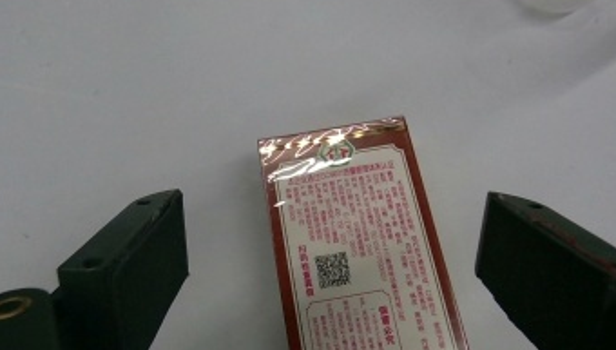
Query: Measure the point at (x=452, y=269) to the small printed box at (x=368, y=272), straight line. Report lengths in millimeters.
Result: about 45 millimeters
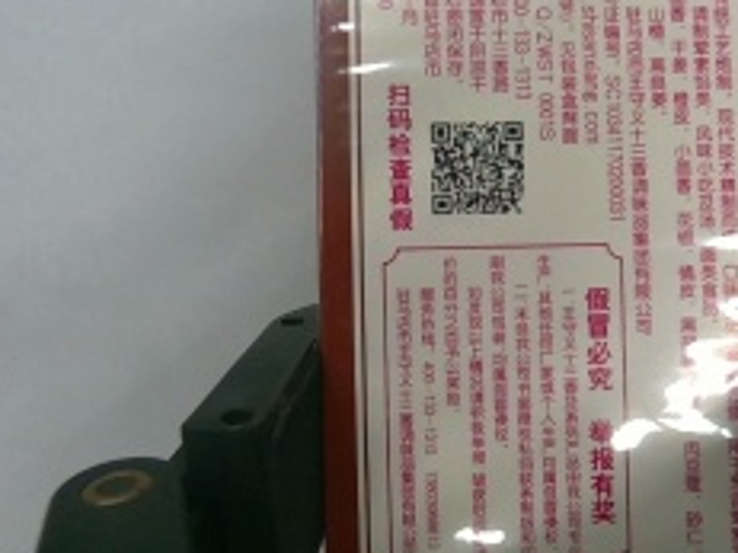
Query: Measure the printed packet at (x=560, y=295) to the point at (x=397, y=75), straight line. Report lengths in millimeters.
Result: about 29 millimeters
